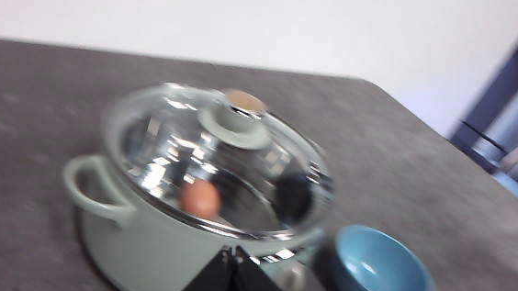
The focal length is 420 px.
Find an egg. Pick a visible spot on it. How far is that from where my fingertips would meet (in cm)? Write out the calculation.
Where the fingertips would meet: at (231, 260), depth ~ 13.3 cm
Egg: at (199, 197), depth ~ 42.9 cm
Forward = object depth - fingertip depth = 42.9 - 13.3 = 29.6 cm
Right of the fingertips ~ -3.3 cm
Down from the fingertips ~ -0.4 cm
Straight-line distance = sqrt(forward**2 + right**2 + down**2) = sqrt(29.6**2 + (-3.3)**2 + (-0.4)**2) = 29.8 cm
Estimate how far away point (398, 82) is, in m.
1.302
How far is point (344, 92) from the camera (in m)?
1.075
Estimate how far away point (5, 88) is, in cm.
61.4
